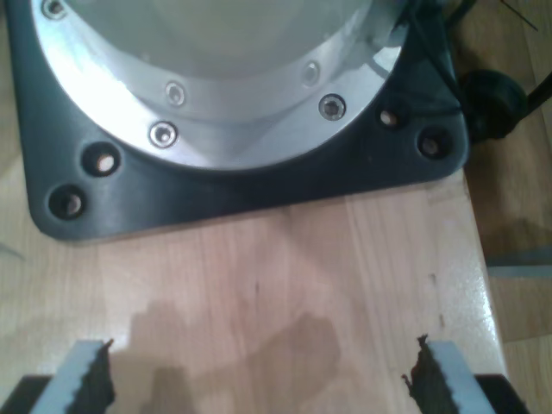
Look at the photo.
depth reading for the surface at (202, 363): 17 cm
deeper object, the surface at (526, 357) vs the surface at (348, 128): the surface at (526, 357)
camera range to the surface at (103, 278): 17 cm
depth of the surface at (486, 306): 18 cm
